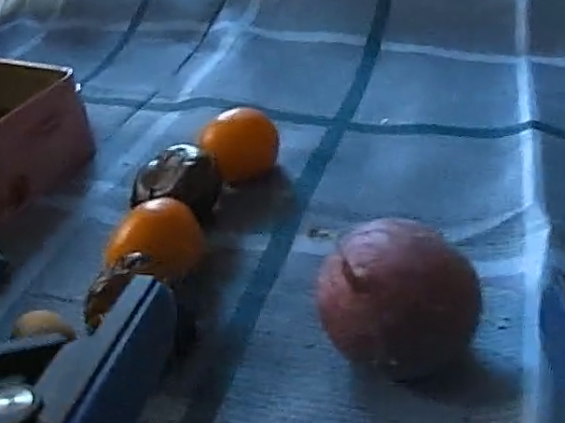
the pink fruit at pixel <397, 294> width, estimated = 48 mm
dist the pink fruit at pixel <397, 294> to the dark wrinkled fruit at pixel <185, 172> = 122 mm
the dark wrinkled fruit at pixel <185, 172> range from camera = 235 mm
